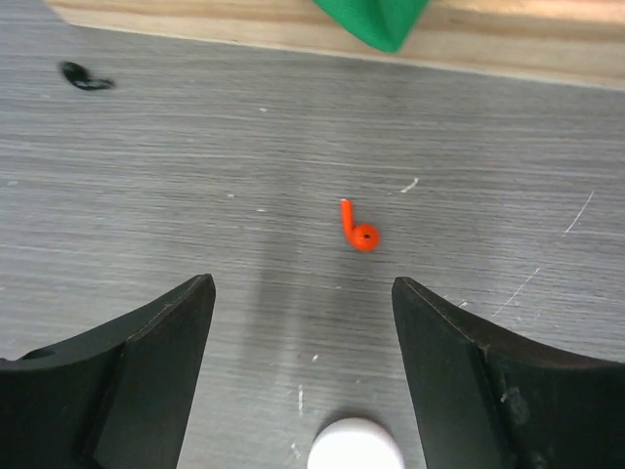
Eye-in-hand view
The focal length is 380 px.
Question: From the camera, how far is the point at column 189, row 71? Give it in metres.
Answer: Its depth is about 0.248 m.

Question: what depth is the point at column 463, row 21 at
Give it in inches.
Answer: Close to 7.4 in.

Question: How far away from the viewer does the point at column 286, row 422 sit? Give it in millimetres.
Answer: Estimated at 211 mm.

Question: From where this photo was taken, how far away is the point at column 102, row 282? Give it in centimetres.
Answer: The point at column 102, row 282 sits about 23.6 cm away.

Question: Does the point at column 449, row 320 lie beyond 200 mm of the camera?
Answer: no

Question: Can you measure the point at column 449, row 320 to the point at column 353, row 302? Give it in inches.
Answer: About 4.7 in, straight-line.

